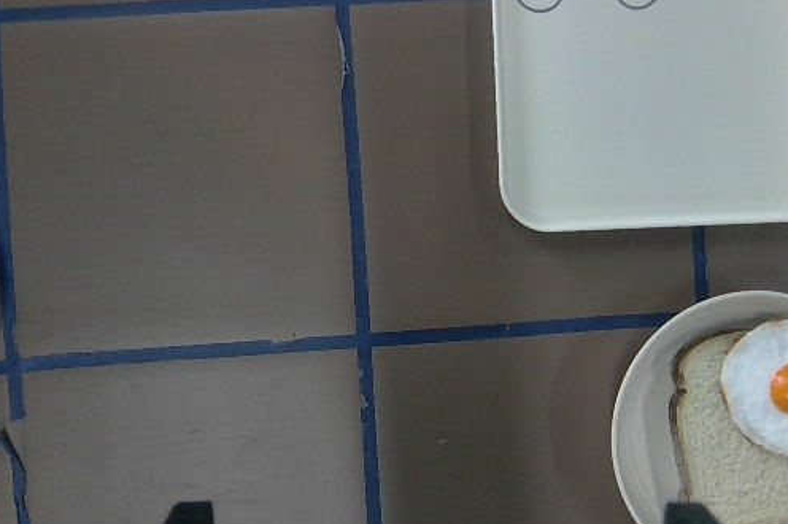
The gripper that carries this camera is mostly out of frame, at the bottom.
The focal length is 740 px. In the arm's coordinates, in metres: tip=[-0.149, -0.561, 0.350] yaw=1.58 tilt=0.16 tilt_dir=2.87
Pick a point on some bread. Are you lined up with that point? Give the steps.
Bread: pixel (755, 488)
Going straight down, the gripper lands at: (376, 361)
Error right in the picture ~ 0.256 m
Error up in the picture ~ -0.090 m
Picture right, in the arm's axes = (cos(yaw), sin(yaw)) = (cos(1.58), sin(1.58)) = (-0.009, 1.000)
Picture up, in the arm's axes = (-sin(yaw), cos(yaw)) = (-1.000, -0.009)
Move = error right * picture right + error up * picture up = 0.256 * (-0.009, 1.000) + (-0.090) * (-1.000, -0.009) = (0.088, 0.257) m
Goal = tip + move = (-0.149, -0.561) + (0.088, 0.257) = (-0.061, -0.304) m
Distance to move = sqrt(0.088**2 + 0.257**2) = 0.272 m
Lined up (within 0.02 m)? 0.272 >= 0.02, so no
